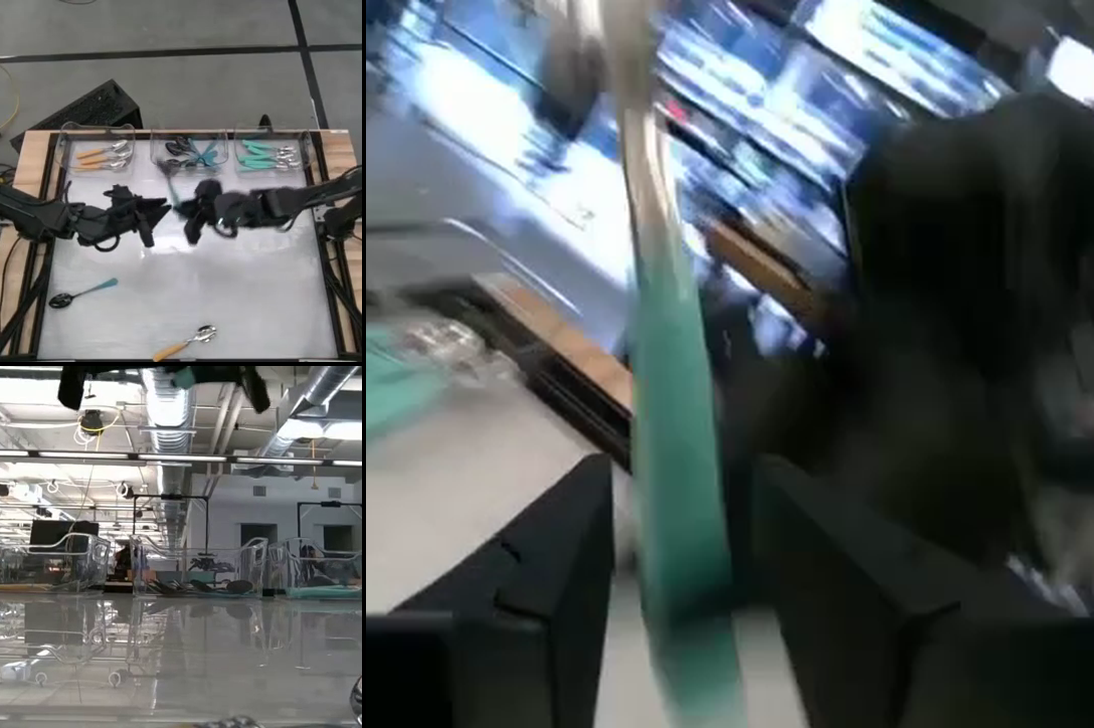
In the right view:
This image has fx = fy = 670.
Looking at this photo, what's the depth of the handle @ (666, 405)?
The camera's distance to the handle @ (666, 405) comes out to 0.11 meters.
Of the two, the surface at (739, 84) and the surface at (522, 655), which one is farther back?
Between the surface at (522, 655) and the surface at (739, 84), the one that lies farther from the camera is the surface at (739, 84).
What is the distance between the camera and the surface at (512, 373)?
The distance from the camera to the surface at (512, 373) is 0.64 meters.
